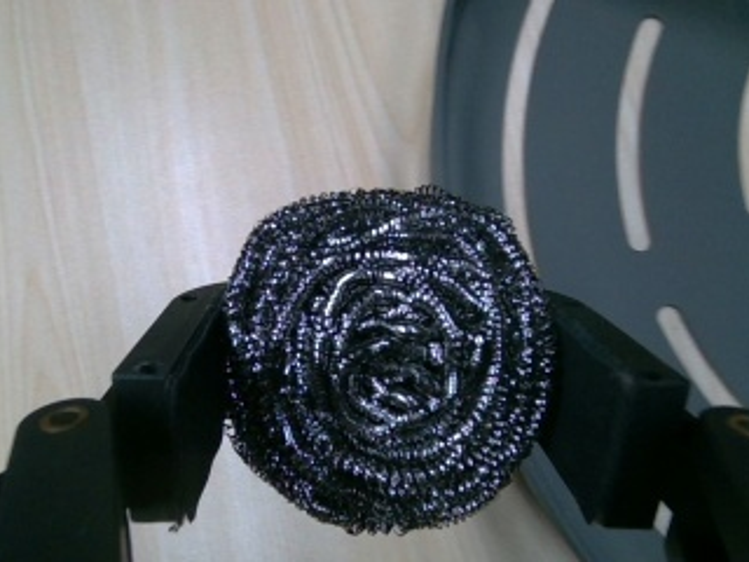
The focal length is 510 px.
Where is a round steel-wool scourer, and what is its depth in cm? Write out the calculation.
Position in the image: (387, 305)
Edges: (384, 189), (397, 531)
Size in the image = √((397 - 384)² + (531 - 189)²) = 342 px
Actual size ≈ 5.0 cm
Depth = focal length · actual size / size in the image = 510 · 5.0 / 342 = 7.5 cm
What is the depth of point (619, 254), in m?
0.18
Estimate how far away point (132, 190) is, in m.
0.21
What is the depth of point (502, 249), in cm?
7.5
